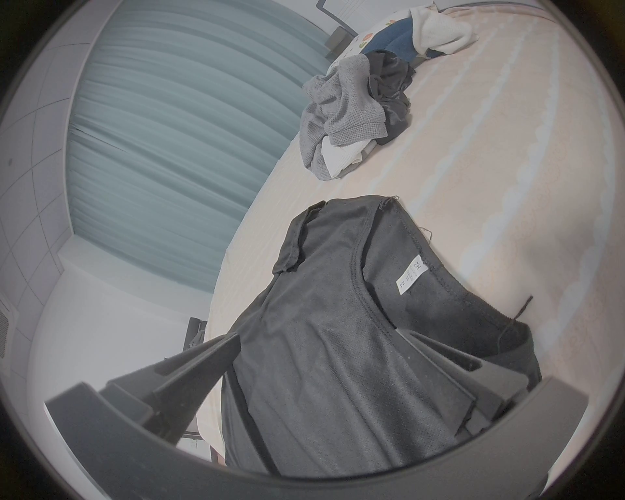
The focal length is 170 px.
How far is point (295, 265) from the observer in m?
0.271

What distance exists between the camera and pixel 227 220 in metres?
1.664

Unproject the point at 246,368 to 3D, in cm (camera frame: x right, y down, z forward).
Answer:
(-13.5, 24.2, 28.8)

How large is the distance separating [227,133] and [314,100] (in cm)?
133.7

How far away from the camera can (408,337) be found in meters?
0.074

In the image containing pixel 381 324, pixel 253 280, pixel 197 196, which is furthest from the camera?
pixel 197 196

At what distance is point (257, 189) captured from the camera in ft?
4.967

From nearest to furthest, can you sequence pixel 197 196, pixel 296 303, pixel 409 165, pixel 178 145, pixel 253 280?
pixel 409 165 < pixel 296 303 < pixel 253 280 < pixel 178 145 < pixel 197 196

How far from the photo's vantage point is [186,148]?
1113mm

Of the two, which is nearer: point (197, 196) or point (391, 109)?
point (391, 109)

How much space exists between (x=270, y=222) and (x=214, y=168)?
1234 mm

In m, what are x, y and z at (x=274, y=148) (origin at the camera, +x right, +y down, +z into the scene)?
(-0.323, -0.870, 1.298)

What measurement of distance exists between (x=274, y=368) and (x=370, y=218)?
0.824 ft

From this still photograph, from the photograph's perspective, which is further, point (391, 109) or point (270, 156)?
point (270, 156)

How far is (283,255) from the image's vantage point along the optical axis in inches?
11.22

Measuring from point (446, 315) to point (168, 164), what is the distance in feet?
6.390

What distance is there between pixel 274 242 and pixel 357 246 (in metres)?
0.290

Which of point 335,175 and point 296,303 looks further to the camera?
point 335,175

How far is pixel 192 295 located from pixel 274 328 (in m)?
2.653

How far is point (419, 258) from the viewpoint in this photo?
0.126 metres

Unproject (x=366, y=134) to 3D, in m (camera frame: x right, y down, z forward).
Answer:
(0.074, -0.157, 0.196)

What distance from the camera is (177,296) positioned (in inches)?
78.36

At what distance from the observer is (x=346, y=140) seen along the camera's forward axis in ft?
0.713
